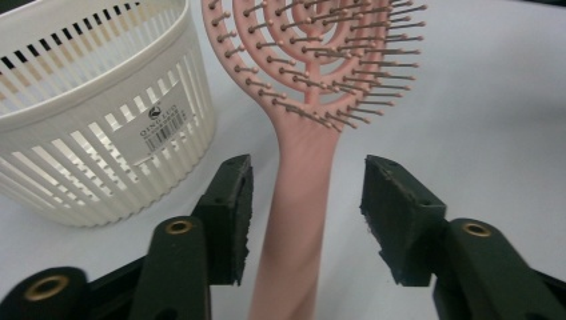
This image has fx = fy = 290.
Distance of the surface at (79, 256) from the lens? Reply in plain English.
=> Along the camera's viewing axis, the surface at (79, 256) is 18.3 cm out.
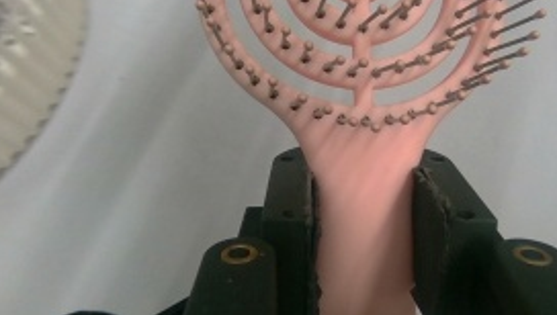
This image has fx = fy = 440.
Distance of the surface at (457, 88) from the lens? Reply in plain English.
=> Along the camera's viewing axis, the surface at (457, 88) is 8.2 cm out.
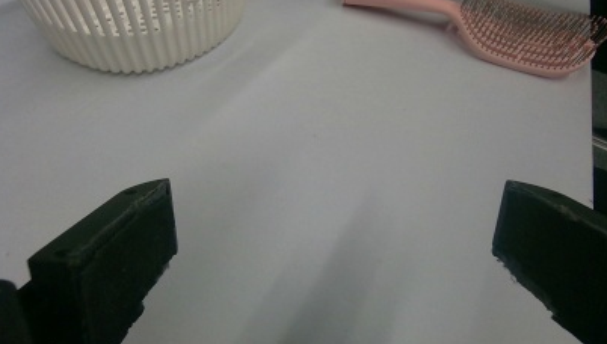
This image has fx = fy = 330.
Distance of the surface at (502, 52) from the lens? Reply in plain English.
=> Along the camera's viewing axis, the surface at (502, 52) is 27.2 cm out.
